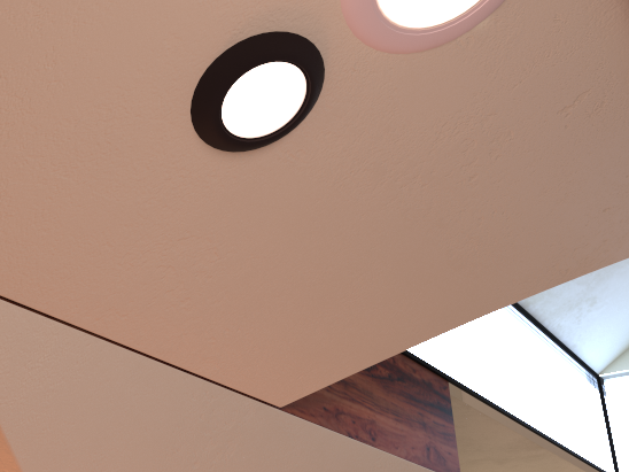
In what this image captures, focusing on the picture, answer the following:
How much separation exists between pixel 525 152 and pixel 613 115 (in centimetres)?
21

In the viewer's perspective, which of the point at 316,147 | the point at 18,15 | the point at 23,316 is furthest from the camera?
the point at 316,147

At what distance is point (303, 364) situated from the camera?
2331 millimetres

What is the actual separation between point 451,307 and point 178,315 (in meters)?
0.81

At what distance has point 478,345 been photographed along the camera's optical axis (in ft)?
13.5

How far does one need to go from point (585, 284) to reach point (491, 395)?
42.6 inches

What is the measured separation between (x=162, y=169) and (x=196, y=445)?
30.8 inches

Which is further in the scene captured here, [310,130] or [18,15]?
[310,130]

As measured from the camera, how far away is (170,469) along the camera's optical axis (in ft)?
7.14

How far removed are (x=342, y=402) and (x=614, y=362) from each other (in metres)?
3.43

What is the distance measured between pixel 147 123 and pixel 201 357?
0.66 m

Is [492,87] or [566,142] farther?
[566,142]

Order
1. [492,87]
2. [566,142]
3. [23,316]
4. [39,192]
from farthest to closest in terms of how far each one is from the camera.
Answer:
[566,142], [492,87], [23,316], [39,192]

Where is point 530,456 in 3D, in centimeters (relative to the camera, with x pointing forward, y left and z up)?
(478, -102, -104)

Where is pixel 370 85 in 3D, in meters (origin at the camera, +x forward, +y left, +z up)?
(1.80, -0.09, 0.26)

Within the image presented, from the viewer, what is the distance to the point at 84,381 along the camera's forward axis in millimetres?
1885

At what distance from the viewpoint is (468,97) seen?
1.96m

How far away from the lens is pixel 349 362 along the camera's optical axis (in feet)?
7.98

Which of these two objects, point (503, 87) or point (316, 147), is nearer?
point (316, 147)

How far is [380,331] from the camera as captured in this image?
2408 millimetres

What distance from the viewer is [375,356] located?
2.48 meters

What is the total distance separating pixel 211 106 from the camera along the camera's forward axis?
1.62 meters

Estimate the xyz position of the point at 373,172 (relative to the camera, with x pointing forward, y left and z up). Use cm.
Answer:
(198, -11, 12)
